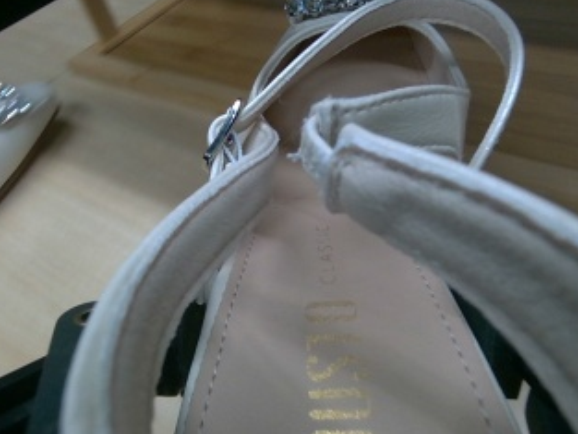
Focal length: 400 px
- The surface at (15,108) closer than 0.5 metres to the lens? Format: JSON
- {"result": true}
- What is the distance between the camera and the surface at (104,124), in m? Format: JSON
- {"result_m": 0.274}
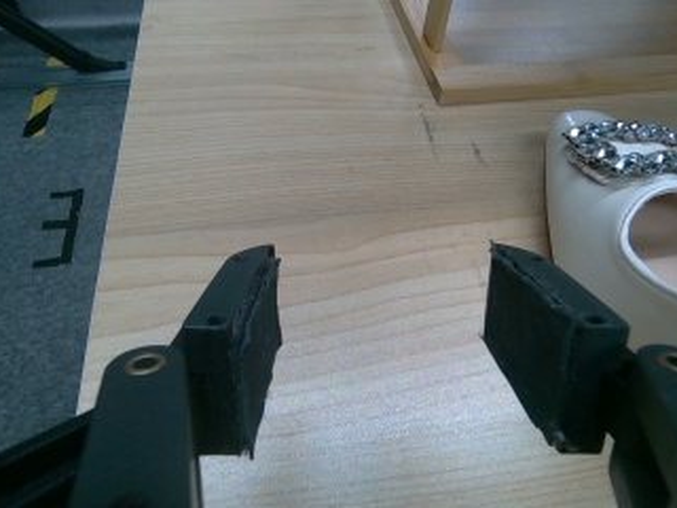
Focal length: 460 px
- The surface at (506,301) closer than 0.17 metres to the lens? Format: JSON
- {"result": true}
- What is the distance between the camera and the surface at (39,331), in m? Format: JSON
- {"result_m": 0.841}
